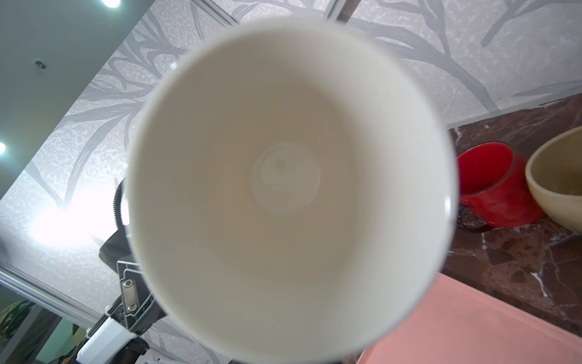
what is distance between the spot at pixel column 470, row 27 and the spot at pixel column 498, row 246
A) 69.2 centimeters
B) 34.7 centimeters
B) 34.7 centimeters
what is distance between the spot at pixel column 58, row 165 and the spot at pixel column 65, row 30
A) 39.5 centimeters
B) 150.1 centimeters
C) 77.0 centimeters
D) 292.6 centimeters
B) 150.1 centimeters
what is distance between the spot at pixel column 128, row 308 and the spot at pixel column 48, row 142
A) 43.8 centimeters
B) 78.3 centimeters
B) 78.3 centimeters
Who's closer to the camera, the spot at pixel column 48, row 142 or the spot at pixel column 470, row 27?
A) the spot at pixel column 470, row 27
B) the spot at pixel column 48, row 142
A) the spot at pixel column 470, row 27
